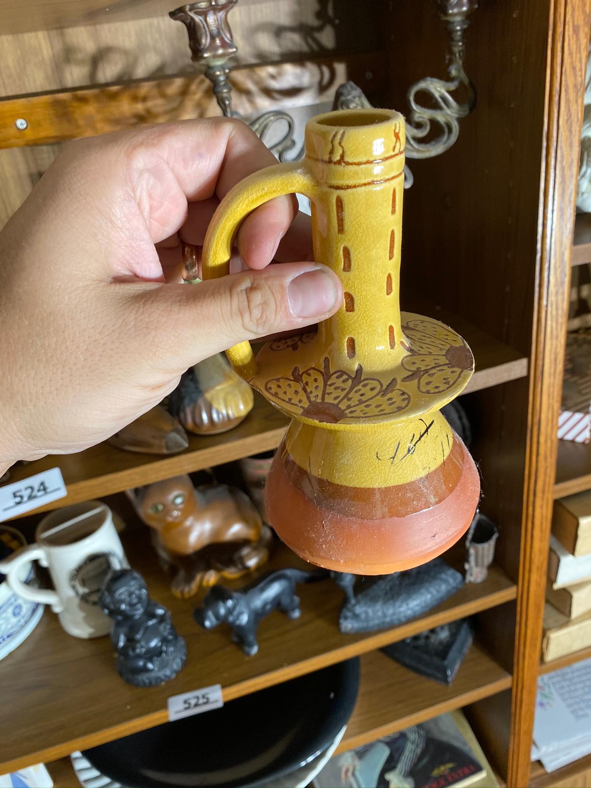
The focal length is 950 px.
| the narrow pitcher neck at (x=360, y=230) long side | 9.9 cm |
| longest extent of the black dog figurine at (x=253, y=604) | 8.6 cm |
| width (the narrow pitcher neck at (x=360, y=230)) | 3.3 cm |
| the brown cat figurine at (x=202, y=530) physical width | 10.1 cm |
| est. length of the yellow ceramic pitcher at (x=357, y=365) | 18.3 cm |
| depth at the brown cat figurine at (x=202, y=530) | 63.1 cm |
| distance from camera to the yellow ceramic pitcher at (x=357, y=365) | 37.9 cm |
